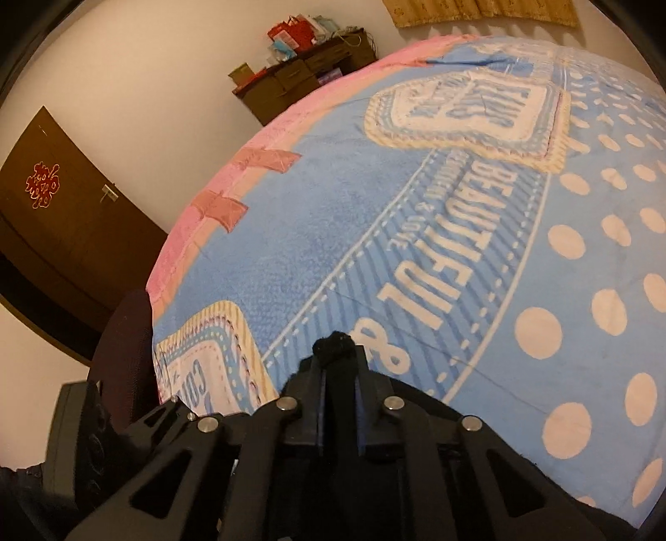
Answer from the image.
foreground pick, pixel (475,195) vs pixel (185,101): Pixel (475,195).
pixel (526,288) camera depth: 0.4 ft.
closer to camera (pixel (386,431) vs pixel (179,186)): Pixel (386,431).
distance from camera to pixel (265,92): 4.7 ft.
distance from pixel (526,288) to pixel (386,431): 0.4 ft.
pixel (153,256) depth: 5.1 ft.
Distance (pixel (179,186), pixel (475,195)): 7.0 ft.
